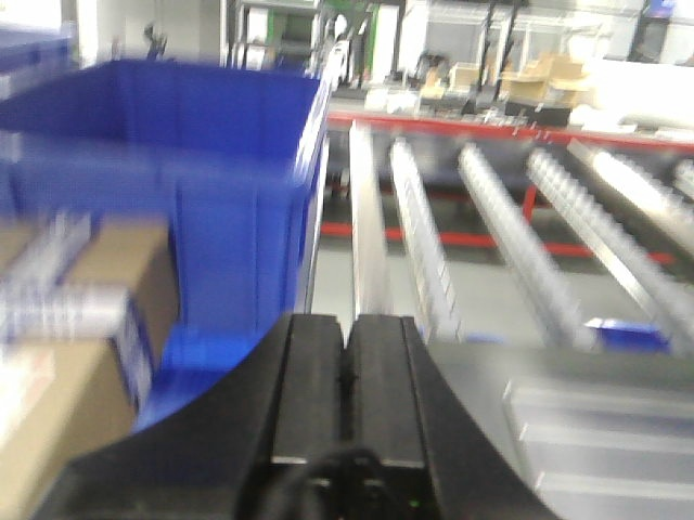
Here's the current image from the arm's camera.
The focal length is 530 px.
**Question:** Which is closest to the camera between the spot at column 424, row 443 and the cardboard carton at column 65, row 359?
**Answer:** The spot at column 424, row 443

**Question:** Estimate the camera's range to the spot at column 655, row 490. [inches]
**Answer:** Around 15.6 inches

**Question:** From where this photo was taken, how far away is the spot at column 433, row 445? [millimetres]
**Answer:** Around 77 millimetres

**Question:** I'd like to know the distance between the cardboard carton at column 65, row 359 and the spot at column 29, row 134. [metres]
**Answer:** Around 0.386 metres

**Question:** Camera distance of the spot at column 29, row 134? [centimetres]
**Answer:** Around 60.3 centimetres

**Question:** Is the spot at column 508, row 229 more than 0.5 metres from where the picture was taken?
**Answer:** Yes

